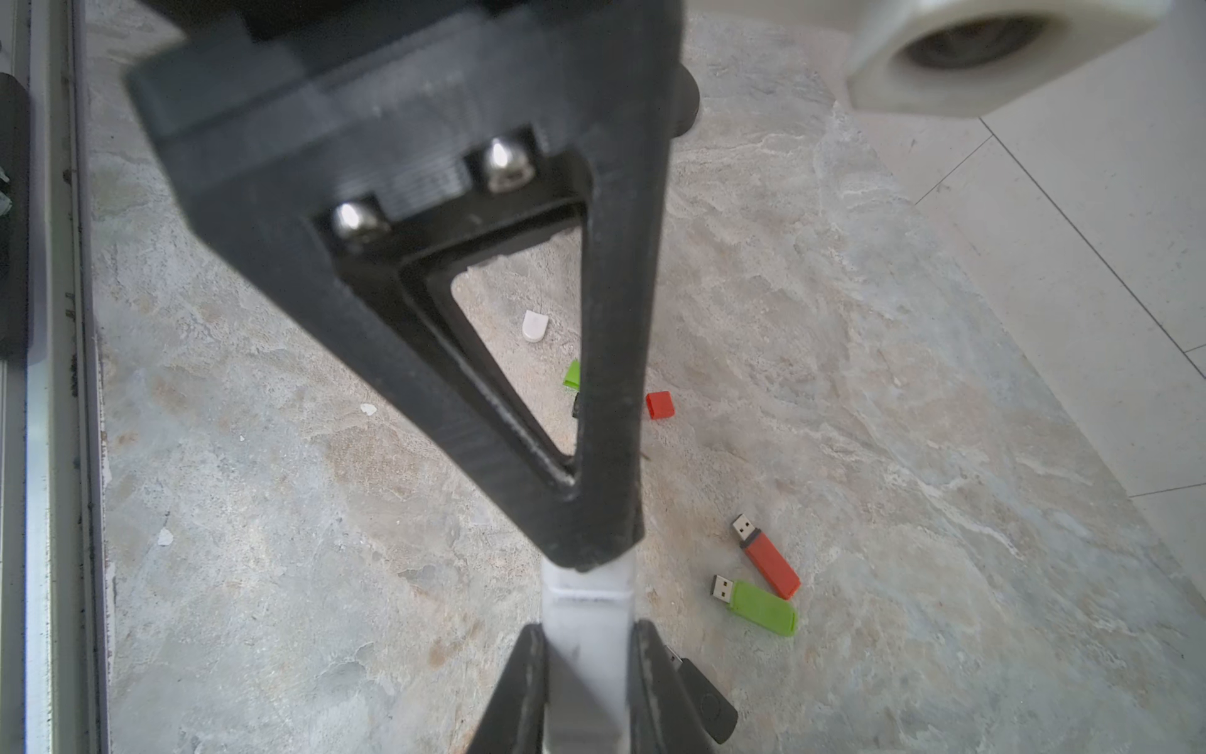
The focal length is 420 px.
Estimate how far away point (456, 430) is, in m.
0.070
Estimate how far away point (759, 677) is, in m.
0.255
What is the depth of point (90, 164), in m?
0.287
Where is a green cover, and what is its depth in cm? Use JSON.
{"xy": [755, 603], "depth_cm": 26.2}
